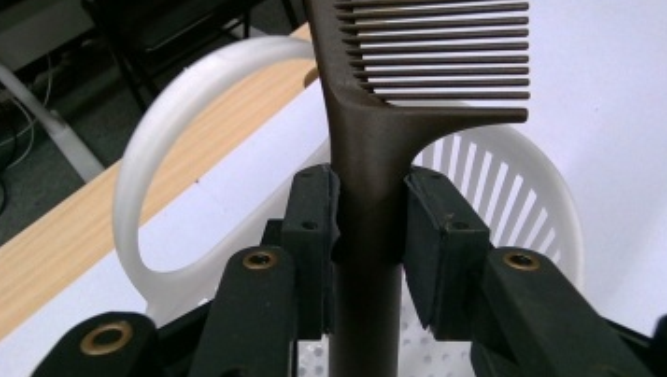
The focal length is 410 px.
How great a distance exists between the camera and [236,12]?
935 mm

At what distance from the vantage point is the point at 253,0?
95.6cm

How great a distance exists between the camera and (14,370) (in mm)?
211

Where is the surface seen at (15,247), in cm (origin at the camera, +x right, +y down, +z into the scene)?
(-22.9, 4.3, 29.3)

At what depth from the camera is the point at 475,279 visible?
7.8 centimetres

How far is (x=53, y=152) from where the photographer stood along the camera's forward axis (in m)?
1.361

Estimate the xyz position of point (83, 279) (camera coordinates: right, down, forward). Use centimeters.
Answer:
(-14.9, 5.4, 24.0)

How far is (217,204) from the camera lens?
25.4 cm

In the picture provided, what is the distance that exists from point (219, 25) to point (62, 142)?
2.567 ft

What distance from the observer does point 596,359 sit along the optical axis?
51mm

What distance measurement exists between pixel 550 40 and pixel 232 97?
9.63 inches

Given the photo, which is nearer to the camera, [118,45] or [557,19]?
[557,19]

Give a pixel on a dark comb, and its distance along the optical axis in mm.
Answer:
[383, 144], 96 mm

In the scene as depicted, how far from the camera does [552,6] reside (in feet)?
1.062

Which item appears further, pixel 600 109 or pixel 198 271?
pixel 600 109

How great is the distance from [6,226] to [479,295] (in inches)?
58.77

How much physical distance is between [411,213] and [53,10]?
151.2 cm

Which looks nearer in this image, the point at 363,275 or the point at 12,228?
the point at 363,275
